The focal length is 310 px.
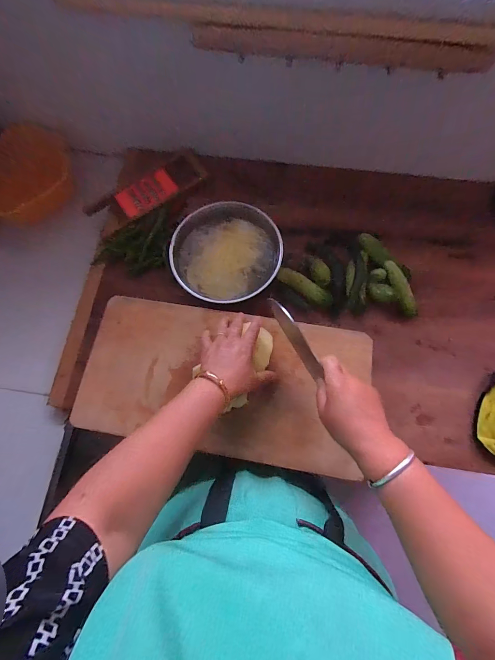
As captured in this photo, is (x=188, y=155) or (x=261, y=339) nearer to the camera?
(x=261, y=339)

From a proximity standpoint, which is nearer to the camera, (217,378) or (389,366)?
(217,378)

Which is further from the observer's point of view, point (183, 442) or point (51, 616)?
point (183, 442)

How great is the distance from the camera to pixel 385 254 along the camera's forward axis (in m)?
0.597

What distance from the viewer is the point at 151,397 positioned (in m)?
0.507

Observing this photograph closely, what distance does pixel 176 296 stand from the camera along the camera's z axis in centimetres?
65.4

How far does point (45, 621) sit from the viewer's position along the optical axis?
18.7cm

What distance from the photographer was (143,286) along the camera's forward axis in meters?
0.640

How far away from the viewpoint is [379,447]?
329 millimetres

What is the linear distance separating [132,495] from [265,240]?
0.457 m

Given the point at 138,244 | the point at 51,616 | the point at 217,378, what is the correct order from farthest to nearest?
the point at 138,244 → the point at 217,378 → the point at 51,616

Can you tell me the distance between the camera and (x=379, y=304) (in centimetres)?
57.8

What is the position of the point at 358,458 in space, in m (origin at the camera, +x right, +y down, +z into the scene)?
(0.121, 0.140, 0.333)

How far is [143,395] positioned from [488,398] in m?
0.589

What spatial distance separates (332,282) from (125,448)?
1.489 ft

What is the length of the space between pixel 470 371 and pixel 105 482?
61.1 centimetres

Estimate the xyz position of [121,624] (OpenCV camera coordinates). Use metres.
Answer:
(-0.072, 0.167, 0.173)

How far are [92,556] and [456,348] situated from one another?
0.630m

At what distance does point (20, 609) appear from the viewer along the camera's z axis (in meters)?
0.185

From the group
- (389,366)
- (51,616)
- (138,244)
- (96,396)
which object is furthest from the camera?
(138,244)

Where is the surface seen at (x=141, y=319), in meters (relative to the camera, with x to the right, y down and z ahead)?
(-0.190, -0.019, 0.548)

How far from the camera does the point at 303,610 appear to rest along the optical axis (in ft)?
0.597

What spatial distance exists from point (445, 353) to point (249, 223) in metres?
0.446
